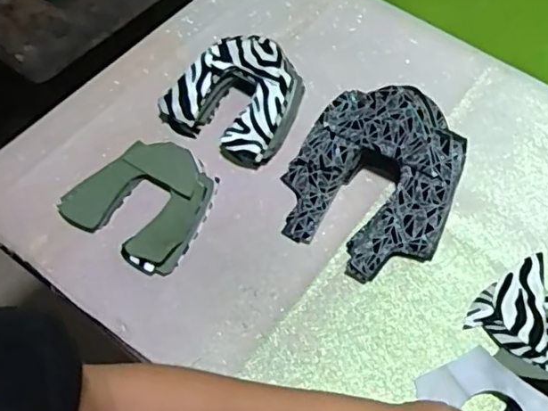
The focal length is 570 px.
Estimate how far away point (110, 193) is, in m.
0.67
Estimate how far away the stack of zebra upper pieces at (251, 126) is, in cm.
74.4
